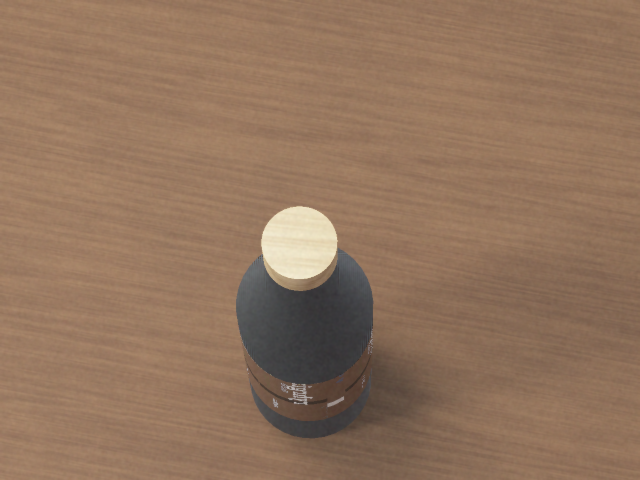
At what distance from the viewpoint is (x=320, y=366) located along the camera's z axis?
0.95m

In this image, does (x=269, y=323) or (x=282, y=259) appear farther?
(x=269, y=323)

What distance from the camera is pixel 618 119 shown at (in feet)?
3.70

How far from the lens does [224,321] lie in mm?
1098

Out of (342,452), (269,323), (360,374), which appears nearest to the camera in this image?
(269,323)

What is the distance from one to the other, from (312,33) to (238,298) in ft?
0.76

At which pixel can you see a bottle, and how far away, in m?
(306, 327), 0.921 m

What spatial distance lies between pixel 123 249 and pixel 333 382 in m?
0.18

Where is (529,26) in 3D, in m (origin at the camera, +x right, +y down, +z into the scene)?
(0.109, -0.111, 1.142)

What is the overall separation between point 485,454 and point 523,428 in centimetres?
2.3

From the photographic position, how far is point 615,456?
3.527 feet

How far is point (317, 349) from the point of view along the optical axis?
0.94 metres

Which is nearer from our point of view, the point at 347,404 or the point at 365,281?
the point at 365,281

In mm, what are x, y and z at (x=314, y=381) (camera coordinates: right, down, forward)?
(-2, 62, 966)

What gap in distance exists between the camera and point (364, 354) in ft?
3.22

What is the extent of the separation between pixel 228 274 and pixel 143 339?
0.177 ft

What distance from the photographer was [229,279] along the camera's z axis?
1.10 metres

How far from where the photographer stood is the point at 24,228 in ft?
3.65
